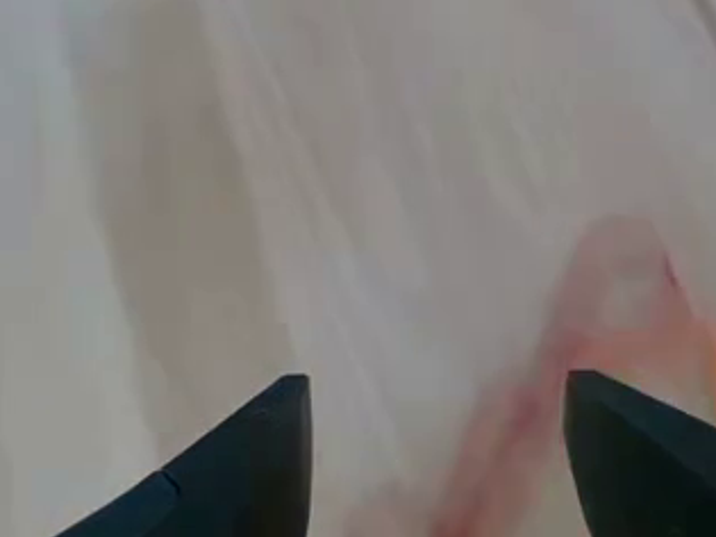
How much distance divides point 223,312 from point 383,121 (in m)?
0.073

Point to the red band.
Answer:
(544,444)

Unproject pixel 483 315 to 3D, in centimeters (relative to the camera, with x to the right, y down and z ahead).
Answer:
(3.4, 1.3, 20.0)

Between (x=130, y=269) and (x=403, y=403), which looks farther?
(x=130, y=269)

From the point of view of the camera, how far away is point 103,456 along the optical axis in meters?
0.216

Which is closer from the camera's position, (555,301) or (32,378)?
(555,301)

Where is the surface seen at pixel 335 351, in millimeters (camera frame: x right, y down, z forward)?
(-6, 23, 207)

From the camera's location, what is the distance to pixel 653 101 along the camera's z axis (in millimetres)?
202

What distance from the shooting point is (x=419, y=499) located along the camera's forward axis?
194mm

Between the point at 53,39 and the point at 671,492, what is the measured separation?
24.3cm

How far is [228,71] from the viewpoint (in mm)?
232

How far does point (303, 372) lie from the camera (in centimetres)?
20.8

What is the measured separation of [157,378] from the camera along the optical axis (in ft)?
0.712

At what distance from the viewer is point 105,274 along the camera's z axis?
228mm

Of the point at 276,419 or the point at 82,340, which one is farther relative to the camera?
the point at 82,340

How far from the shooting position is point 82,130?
0.240m

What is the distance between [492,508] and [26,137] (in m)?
0.187

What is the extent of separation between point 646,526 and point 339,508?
0.128 metres
